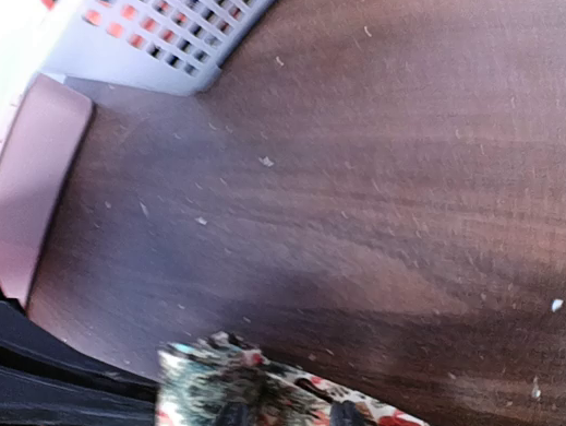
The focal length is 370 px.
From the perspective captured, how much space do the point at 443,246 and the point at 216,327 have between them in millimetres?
105

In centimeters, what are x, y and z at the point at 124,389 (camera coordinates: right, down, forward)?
(-5.5, 6.1, 11.0)

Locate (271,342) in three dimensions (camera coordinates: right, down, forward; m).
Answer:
(-0.005, 0.051, 0.142)

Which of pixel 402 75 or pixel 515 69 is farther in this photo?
pixel 402 75

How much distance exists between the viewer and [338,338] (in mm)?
125

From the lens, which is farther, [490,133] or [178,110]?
[178,110]

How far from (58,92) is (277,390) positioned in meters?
0.348

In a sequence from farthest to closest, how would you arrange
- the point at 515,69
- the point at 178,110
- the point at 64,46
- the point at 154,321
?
1. the point at 178,110
2. the point at 154,321
3. the point at 64,46
4. the point at 515,69

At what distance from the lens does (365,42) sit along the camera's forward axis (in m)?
0.153

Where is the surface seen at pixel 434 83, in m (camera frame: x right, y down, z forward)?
(0.057, -0.049, 0.127)

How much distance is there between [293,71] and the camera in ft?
0.577

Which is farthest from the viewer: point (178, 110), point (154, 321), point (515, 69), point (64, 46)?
point (178, 110)

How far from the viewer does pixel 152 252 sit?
209 millimetres

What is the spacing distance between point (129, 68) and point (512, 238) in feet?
0.610

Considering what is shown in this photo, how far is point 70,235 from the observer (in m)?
0.306

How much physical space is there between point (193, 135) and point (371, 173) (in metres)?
0.121

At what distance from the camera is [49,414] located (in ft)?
0.305

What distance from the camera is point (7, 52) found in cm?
48.4

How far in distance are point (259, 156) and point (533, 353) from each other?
0.139 metres

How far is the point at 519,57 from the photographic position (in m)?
0.107

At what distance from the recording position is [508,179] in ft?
0.335

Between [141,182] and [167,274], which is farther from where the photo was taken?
[141,182]

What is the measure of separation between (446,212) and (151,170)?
18.9 cm
